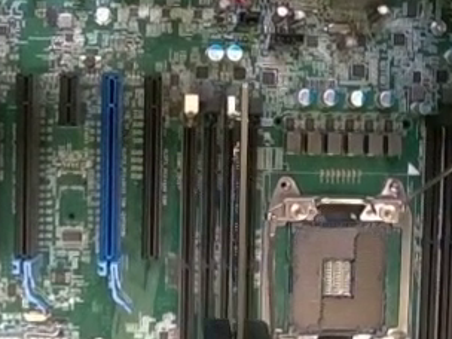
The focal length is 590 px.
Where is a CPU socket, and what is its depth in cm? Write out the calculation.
Position in the image: (339, 271)
Endpoints: (260, 271), (408, 275)
Apparent span = √((408 − 260)² + (275 − 271)²) = 148 px
Real span ≈ 7.7 cm
Depth = focal length × real span / apparent span = 590 × 7.7 / 148 = 30.7 cm
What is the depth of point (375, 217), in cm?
29.9
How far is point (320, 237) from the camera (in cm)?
29.7
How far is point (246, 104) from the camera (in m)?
0.28
